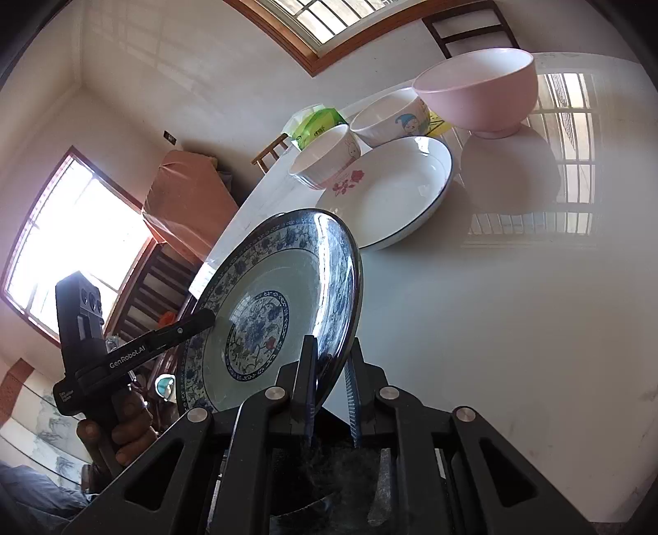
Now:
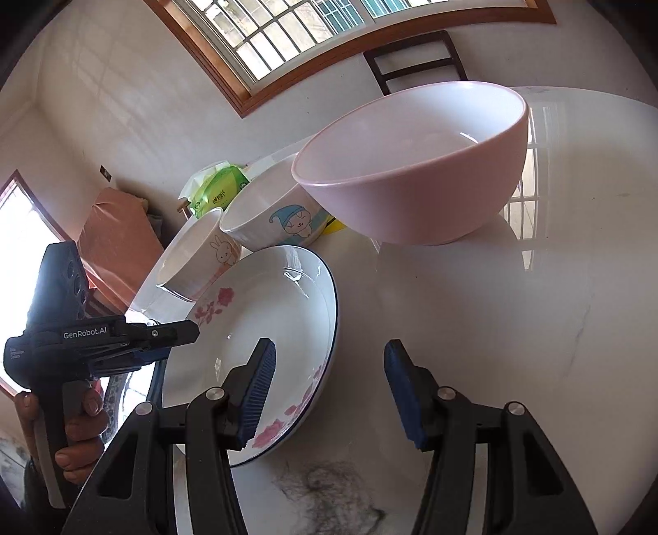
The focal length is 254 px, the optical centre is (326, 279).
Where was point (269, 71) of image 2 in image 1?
[333, 35]
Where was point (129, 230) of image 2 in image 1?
[199, 186]
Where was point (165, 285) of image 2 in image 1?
[298, 174]
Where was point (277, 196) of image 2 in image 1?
[385, 118]
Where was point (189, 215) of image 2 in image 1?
[264, 167]
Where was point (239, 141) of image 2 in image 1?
[311, 97]
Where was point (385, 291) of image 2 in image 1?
[475, 160]
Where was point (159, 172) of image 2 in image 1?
[228, 131]
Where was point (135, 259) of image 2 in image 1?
[206, 212]
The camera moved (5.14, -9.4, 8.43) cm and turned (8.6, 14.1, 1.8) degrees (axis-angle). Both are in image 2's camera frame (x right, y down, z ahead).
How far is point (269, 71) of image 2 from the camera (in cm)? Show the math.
In image 1: (333, 35)
Lens distortion: too large to triangulate
Depth by eye ≈ 93.7 cm
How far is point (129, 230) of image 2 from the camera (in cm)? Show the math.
In image 1: (199, 186)
Lens distortion: too large to triangulate
Depth by eye ≈ 161.4 cm
